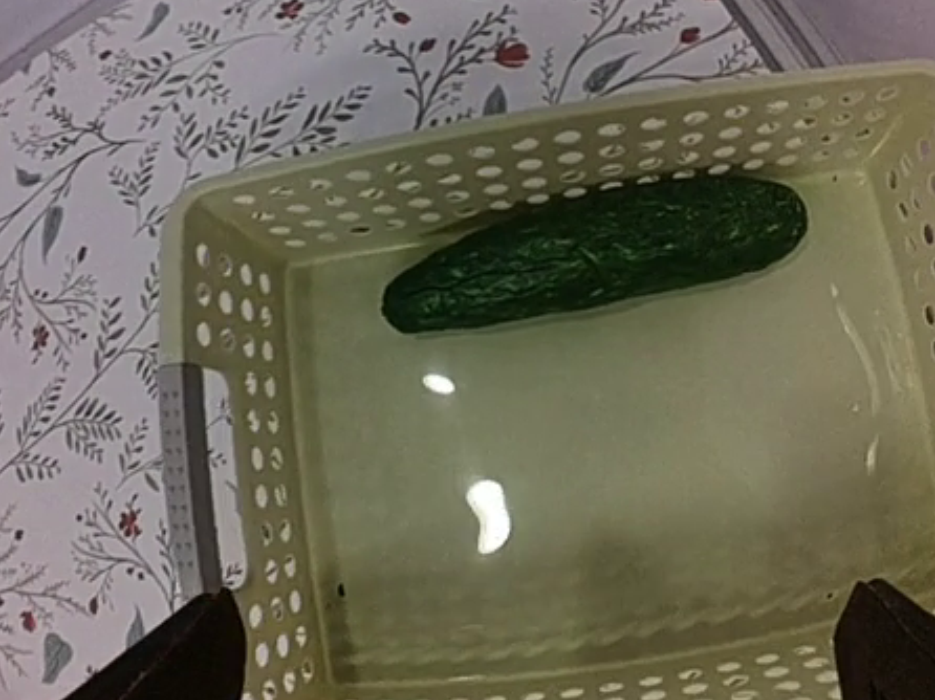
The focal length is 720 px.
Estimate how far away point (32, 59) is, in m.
0.372
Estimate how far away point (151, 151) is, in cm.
33.8
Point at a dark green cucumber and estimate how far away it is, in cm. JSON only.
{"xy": [600, 248], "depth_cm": 26.2}
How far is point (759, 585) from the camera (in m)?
0.257
